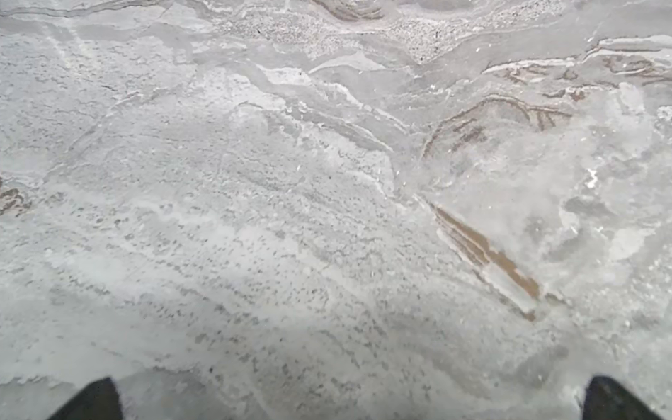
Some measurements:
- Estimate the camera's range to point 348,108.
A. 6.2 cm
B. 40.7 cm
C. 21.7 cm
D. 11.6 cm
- C.
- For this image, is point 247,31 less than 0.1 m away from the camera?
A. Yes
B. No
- B.
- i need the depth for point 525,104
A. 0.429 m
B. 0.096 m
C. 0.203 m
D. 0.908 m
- C.
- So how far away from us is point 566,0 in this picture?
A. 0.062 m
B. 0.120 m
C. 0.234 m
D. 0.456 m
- C.
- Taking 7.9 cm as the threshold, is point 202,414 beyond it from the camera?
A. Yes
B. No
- A.
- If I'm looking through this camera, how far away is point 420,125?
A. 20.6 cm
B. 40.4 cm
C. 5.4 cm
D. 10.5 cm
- A.
